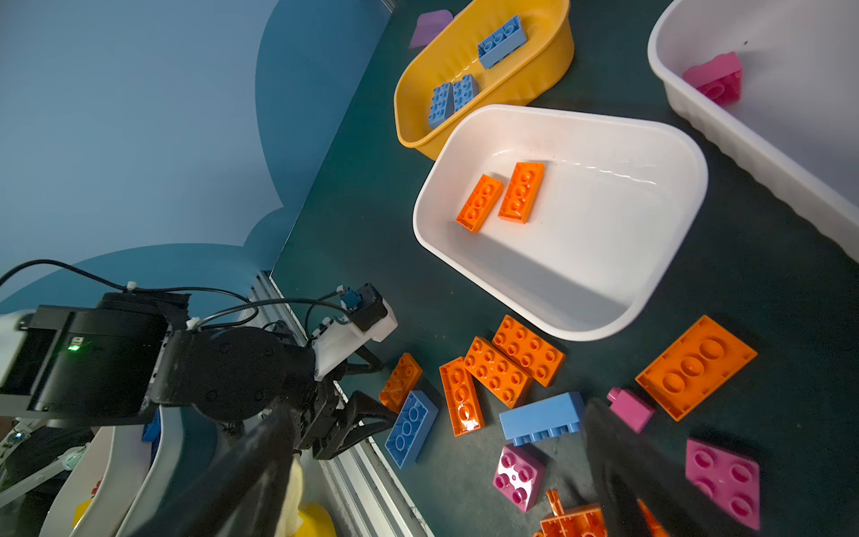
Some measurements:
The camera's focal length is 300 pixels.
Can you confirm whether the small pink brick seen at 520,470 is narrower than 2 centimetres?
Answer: No
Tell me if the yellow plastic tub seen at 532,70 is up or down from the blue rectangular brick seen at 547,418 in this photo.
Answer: up
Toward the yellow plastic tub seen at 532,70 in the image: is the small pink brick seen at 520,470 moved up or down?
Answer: up
